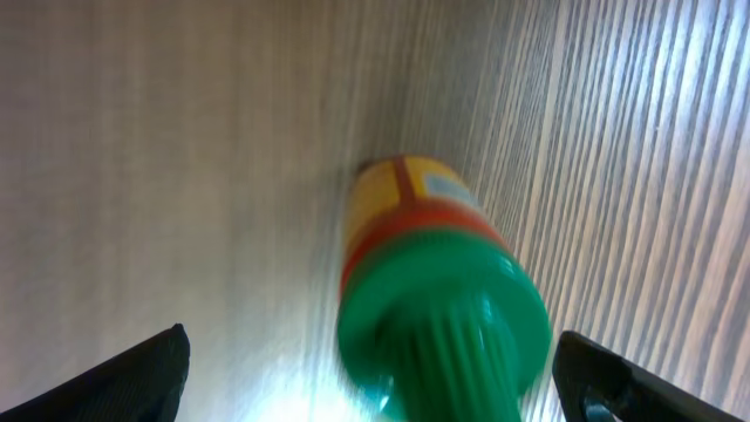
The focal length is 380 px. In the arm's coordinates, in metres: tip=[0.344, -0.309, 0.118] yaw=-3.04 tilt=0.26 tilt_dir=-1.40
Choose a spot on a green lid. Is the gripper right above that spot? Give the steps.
Green lid: pixel (443, 322)
Spot straight below the gripper: (371, 331)
Gap right in the image ~ 0.019 m
Gap up in the image ~ 0.006 m
Image right, in the arm's axes = (cos(yaw), sin(yaw)) = (cos(-3.04), sin(-3.04)) = (-0.995, -0.101)
Image up, in the arm's axes = (-sin(yaw), cos(yaw)) = (0.101, -0.995)
Move = gap right * image right + gap up * image up = 0.019 * (-0.995, -0.101) + 0.006 * (0.101, -0.995) = (-0.018, -0.008) m
Target = tip + move = (0.344, -0.309) + (-0.018, -0.008) = (0.326, -0.317) m
Length of the move = sqrt((-0.018)**2 + (-0.008)**2) = 0.01970 m
Lined up (within 0.02 m)? 0.01970 < 0.02, so yes
